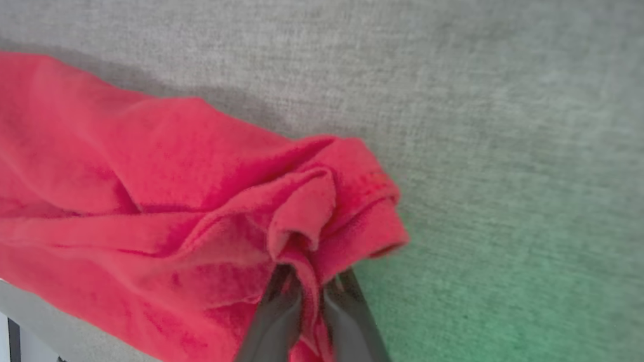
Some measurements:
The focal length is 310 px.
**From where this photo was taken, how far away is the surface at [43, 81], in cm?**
~14.4cm

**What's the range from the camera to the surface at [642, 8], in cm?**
~7.6cm

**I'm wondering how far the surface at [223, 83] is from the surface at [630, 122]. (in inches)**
~4.6in

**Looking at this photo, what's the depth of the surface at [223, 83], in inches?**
~4.6in

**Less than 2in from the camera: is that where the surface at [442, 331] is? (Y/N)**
N

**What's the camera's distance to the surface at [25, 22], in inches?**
~6.5in

